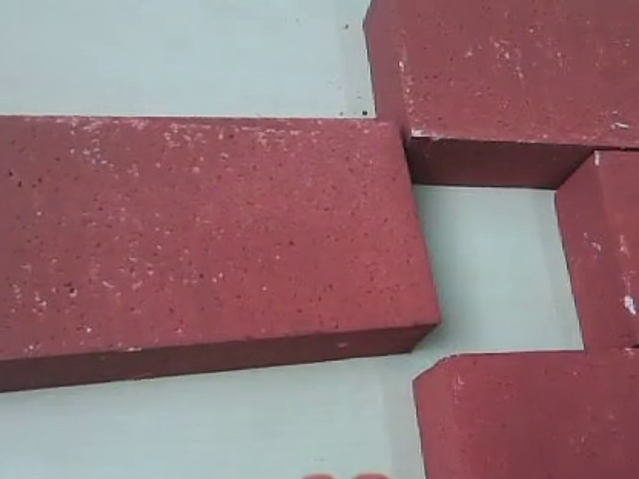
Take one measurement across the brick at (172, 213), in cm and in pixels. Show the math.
True span ≈ 12.7 cm
Opposite edges: (172, 118), (172, 373)
Span in the image = 373 - 118 = 255 px
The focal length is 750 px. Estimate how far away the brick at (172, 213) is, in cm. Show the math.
Depth = focal length * true span / span in the image = 750 * 12.7 / 255 = 37.4 cm
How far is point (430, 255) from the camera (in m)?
0.451
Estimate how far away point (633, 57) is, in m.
0.485
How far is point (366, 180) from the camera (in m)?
0.397
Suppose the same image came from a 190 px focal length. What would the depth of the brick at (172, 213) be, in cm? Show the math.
Depth = focal length * true span / span in the image = 190 * 12.7 / 255 = 9.5 cm
